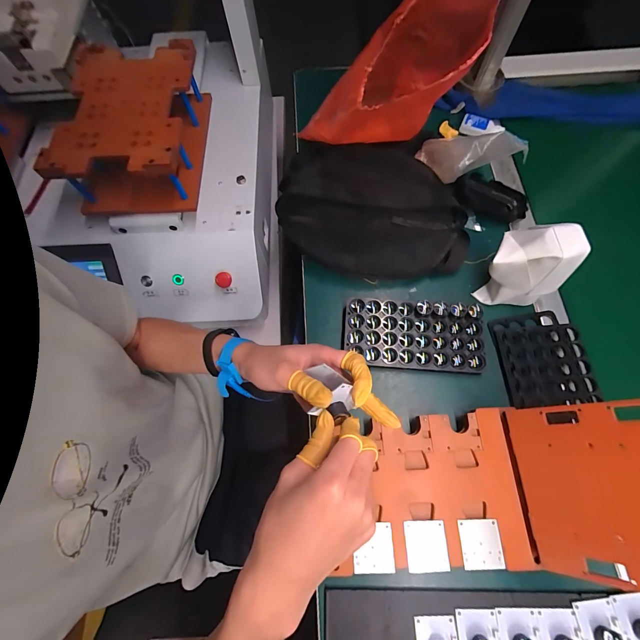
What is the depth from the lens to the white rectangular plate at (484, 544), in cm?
35.8
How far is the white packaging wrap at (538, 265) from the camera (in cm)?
43.7
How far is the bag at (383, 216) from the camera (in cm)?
52.4
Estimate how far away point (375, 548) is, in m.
0.36
